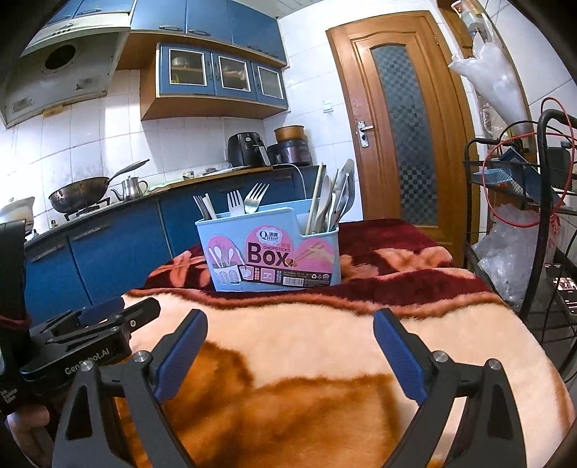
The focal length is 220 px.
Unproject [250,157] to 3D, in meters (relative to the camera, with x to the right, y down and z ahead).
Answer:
(-0.238, -0.577, 1.269)

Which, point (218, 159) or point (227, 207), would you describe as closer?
point (227, 207)

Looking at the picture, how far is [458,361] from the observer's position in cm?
11.5

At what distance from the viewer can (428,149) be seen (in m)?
1.068

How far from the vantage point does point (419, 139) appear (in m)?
1.076

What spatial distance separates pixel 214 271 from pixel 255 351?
6.19 inches

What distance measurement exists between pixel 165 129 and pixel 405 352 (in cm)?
154.1

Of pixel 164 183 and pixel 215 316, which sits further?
pixel 164 183

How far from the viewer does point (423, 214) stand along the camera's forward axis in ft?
4.047

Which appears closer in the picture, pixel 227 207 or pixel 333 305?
pixel 333 305

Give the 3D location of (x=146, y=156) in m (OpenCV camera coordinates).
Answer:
(-0.848, -0.563, 1.031)

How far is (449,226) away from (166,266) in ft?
4.936

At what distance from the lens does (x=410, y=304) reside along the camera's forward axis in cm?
20.1

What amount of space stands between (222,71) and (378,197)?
1.326 m

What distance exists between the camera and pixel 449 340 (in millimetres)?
139

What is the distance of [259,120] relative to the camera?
1689 mm

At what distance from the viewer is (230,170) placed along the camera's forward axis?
109.9 centimetres
